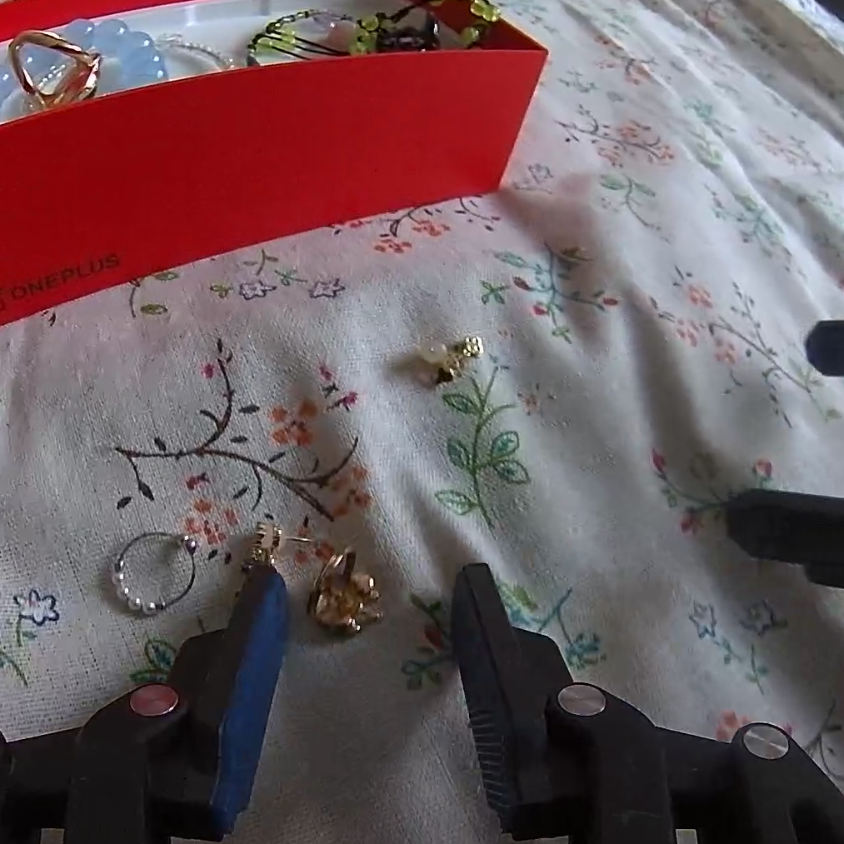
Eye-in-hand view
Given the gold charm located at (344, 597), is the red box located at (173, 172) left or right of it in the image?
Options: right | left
left

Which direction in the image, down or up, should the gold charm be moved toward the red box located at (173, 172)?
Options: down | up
up

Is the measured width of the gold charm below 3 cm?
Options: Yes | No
Yes

